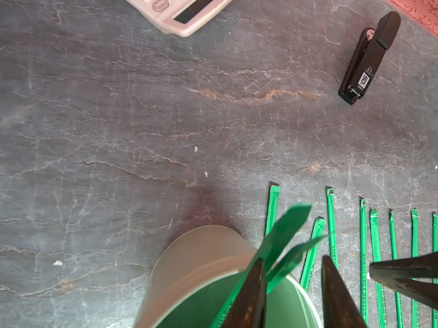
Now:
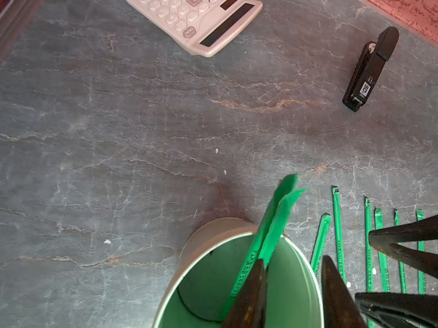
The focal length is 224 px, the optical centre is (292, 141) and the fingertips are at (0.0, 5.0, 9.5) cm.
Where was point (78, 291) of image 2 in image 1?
[18, 327]
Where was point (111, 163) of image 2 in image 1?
[61, 166]
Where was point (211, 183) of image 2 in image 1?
[189, 187]
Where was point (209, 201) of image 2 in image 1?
[187, 208]
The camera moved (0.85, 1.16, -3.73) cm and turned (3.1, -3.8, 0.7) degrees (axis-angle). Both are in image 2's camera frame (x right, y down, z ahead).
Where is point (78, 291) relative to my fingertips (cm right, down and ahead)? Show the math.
In image 1: (18, 327)
Lens distortion: small
Corrected for the turn = (18, 327) rotated by (-3.1, 3.8, -0.7) degrees = (43, 336)
Shift in y = 336 - 291 = 45 px
Pixels from centre = 336 - 141 = 195 px
Depth = (focal length * move down - pixels from centre * move ahead) / shift = (224 * 1.16 - 195 * (-3.73)) / 45 = (259.84 - (-727.35)) / 45 = 987.19 / 45 = 21.9 cm
Right of the camera ~ -21.1 cm
Down from the camera ~ 13.8 cm
From the fingertips = (right, down, depth) - fingertips = (-21.1, 13.8, 21.9) - (0.0, 5.0, 9.5) = (-21.1, 8.8, 12.4) cm
Would the fingertips close on that exact spot? no
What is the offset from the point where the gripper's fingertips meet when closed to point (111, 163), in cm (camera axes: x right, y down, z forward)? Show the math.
In image 1: (61, 166)
Lens distortion: small
Corrected for the turn = (61, 166) rotated by (-3.1, 3.8, -0.7) degrees = (89, 179)
Shift in x = 89 - 111 = -22 px
Pixels from centre = 89 - 292 = -203 px
Depth = (focal length * move right - pixels from centre * move ahead) / shift = (224 * 0.85 - (-203) * (-3.73)) / (-22) = (190.4 - 757.19) / (-22) = -566.79 / (-22) = 25.8 cm
Right of the camera = (x - centre x) * depth / focal length = (111 - 292) * 25.8 / 224 = -20.8 cm
Down from the camera = (y - centre y) * depth / focal length = (163 - 141) * 25.8 / 224 = 2.5 cm
From the fingertips = (right, down, depth) - fingertips = (-20.8, 2.5, 25.8) - (0.0, 5.0, 9.5) = (-20.8, -2.5, 16.3) cm
Would the fingertips close on that exact spot? no
